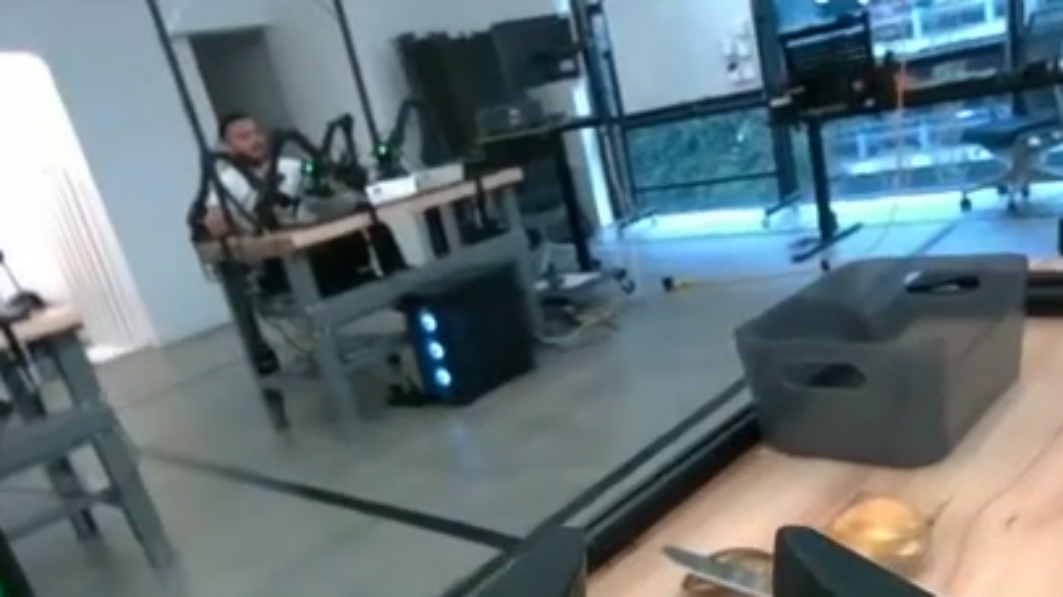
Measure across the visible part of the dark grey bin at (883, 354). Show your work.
Real size ≈ 18.6 cm
Edge pixels: (745, 367), (1020, 357)
Apparent size = sqrt((1020 - 745)^2 + (367 - 357)^2) = 275 px
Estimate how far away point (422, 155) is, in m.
3.86
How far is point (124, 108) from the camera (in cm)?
442.9
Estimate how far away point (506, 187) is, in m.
3.93
